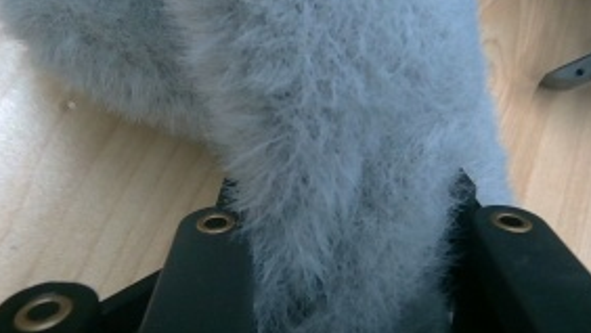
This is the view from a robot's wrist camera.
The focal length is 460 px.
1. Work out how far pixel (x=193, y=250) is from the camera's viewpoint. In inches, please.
~2.8 inches
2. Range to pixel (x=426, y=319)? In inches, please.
~3.0 inches
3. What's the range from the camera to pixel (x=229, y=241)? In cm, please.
~7.5 centimetres
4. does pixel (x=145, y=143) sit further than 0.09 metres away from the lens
yes
